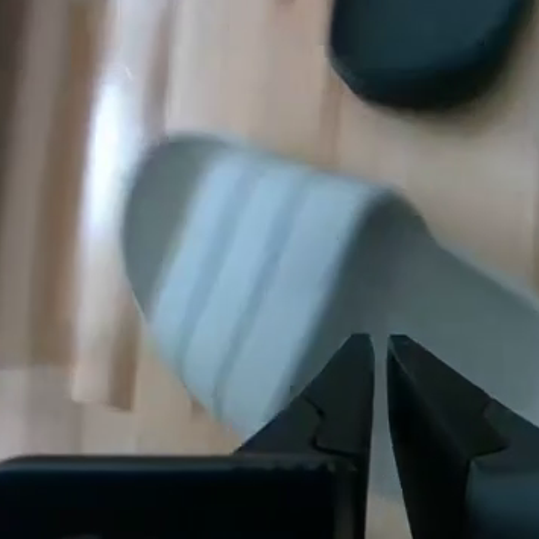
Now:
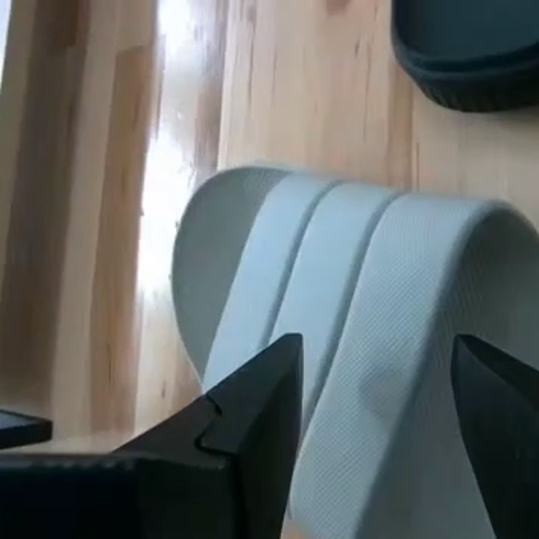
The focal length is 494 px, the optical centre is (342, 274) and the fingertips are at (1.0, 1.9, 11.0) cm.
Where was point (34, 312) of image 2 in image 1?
out of view
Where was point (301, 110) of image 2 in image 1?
[246, 86]
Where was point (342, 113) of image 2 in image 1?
[282, 94]
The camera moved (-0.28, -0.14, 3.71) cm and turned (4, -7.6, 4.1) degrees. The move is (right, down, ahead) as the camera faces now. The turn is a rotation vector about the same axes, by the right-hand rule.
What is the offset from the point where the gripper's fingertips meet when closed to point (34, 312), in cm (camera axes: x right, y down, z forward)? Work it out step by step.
In image 1: out of view, so can't triangulate
Estimated depth ~ 29.4 cm
Right of the camera ~ -18.5 cm
Down from the camera ~ 2.3 cm
Offset = (right, down, depth) - fingertips = (-18.5, 2.3, 29.4) - (1.0, 1.9, 11.0) = (-19.5, 0.4, 18.4) cm
Between the fingers? no
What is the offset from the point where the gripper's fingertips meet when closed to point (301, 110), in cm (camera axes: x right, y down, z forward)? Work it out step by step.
In image 1: (246, 86)
Lens distortion: small
With the camera's turn undone = (246, 86) rotated by (-4, 7.6, -4.1) degrees = (303, 132)
Parallax in y = 132 - 110 = 22 px
Pixels from centre = 132 - 274 = -142 px
Depth = (focal length * move down - pixels from centre * move ahead) / parallax = (494 * (-0.14) - (-142) * 3.71) / 22 = (-69.16 - (-526.82)) / 22 = 457.66 / 22 = 20.8 cm
Right of the camera = (x - centre x) * depth / focal length = (301 - 342) * 20.8 / 494 = -1.7 cm
Down from the camera = (y - centre y) * depth / focal length = (110 - 274) * 20.8 / 494 = -6.9 cm
Offset = (right, down, depth) - fingertips = (-1.7, -6.9, 20.8) - (1.0, 1.9, 11.0) = (-2.7, -8.8, 9.8) cm
Between the fingers? no
